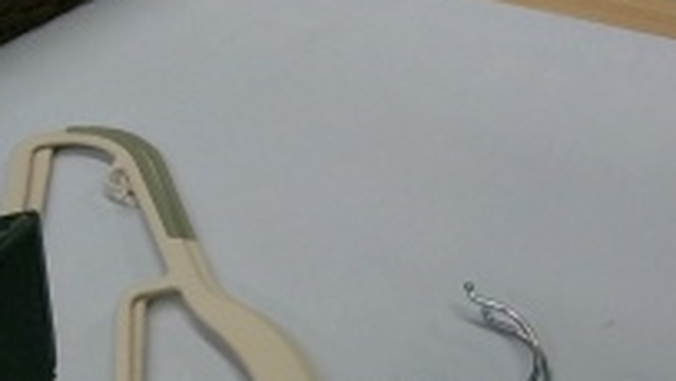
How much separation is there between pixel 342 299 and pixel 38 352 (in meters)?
0.212

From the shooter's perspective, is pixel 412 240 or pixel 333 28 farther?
pixel 333 28

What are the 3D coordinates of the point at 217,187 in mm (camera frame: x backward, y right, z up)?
(-354, -60, 2)

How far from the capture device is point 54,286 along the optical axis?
0.311 m

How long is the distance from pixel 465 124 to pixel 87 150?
0.203 metres

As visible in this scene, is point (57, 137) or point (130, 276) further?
point (57, 137)

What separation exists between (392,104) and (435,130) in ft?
0.114

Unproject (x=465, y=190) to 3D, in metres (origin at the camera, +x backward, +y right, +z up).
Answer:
(-0.337, 0.059, 0.000)

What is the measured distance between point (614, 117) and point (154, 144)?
241 millimetres

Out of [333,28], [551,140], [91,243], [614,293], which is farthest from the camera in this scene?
[333,28]

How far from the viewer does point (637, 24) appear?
0.476 m

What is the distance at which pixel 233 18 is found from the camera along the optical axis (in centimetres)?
49.1

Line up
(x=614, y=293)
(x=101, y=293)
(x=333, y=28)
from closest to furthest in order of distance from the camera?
(x=614, y=293)
(x=101, y=293)
(x=333, y=28)

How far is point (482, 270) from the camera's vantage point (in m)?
0.299

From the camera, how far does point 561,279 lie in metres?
0.291

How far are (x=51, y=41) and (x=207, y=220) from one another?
234 millimetres

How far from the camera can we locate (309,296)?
0.295m

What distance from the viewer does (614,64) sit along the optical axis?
0.407 m

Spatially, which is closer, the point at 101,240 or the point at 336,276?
the point at 336,276

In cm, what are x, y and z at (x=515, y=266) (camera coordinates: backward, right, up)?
(-29.9, 7.3, -3.1)

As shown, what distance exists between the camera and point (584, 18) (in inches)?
19.21

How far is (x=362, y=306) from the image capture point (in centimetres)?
28.9

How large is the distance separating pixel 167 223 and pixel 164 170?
4.5cm
